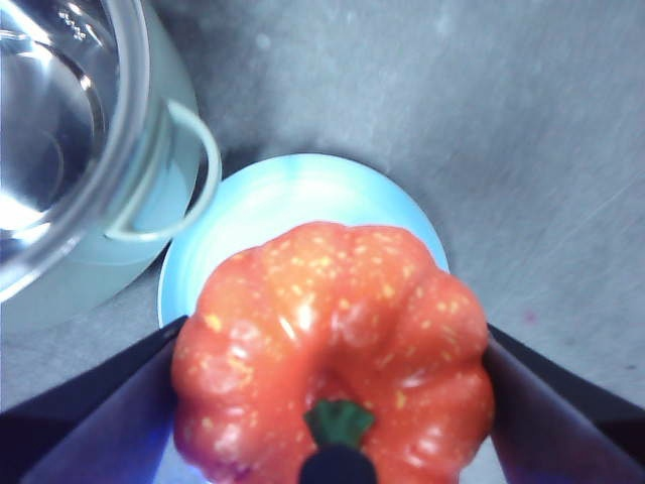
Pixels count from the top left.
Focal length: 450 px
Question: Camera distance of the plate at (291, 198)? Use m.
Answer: About 0.337 metres

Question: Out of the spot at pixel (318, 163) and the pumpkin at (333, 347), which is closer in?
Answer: The pumpkin at (333, 347)

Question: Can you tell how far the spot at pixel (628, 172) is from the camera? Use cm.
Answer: About 37.1 centimetres

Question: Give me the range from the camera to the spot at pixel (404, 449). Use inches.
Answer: About 3.6 inches

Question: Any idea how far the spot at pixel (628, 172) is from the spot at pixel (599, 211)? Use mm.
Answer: About 42 millimetres

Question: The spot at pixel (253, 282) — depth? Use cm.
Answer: About 9.9 centimetres

